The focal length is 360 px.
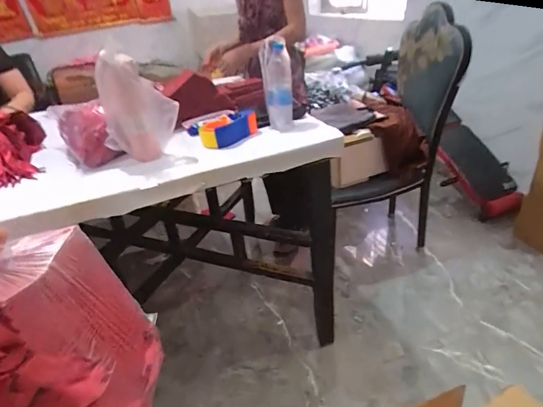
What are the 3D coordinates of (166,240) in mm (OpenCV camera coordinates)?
(-453, 160, 1548)

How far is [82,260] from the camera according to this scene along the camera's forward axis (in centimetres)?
41.7

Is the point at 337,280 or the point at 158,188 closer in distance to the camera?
the point at 158,188

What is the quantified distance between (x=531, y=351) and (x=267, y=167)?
124.3cm

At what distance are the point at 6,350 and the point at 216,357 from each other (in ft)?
3.958

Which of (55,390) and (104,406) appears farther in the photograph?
(104,406)

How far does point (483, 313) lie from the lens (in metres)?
1.520

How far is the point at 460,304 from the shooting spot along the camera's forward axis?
1562 millimetres

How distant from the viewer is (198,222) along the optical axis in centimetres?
142.3

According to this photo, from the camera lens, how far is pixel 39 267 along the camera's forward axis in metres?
0.364

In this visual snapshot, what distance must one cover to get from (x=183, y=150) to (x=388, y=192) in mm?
944

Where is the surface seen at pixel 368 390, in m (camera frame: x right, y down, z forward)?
(0.347, 0.672, 1.284)

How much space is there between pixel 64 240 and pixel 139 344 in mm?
159

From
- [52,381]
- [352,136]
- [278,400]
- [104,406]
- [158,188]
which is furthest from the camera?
[352,136]

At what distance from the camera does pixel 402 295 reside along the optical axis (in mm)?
1649

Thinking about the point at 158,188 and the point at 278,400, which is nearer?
the point at 158,188

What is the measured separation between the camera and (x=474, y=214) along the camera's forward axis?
2.104m

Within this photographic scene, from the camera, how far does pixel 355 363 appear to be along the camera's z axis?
1.382 metres

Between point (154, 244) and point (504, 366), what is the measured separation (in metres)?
1.464

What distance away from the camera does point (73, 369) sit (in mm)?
343

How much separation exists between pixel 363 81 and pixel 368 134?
1287 mm

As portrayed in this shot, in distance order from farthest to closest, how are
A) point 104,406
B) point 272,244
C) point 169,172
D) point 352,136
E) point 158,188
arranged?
point 272,244 > point 352,136 > point 169,172 > point 158,188 > point 104,406

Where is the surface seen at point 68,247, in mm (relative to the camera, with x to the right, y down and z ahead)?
(-231, 50, 406)
